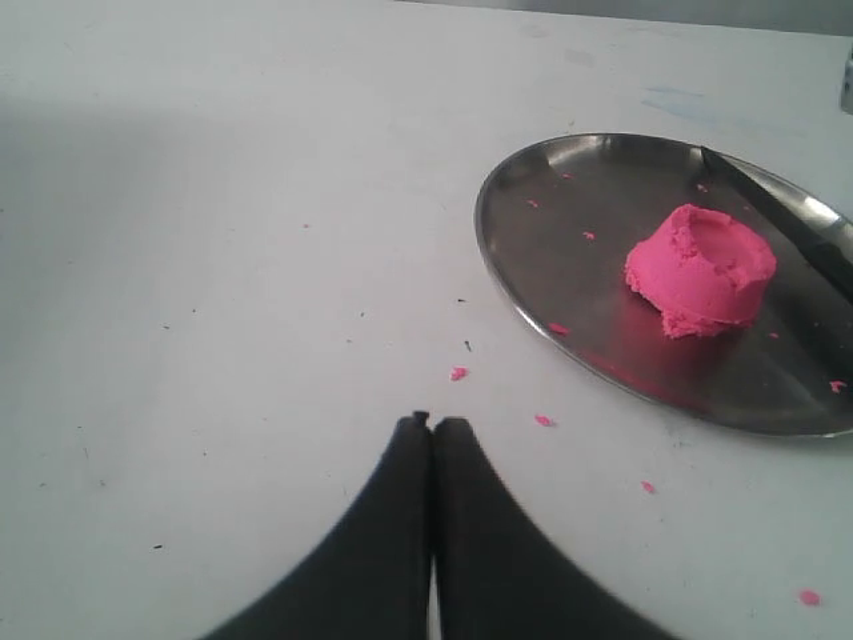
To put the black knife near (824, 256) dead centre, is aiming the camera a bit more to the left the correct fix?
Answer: no
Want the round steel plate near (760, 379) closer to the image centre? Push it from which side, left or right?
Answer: right
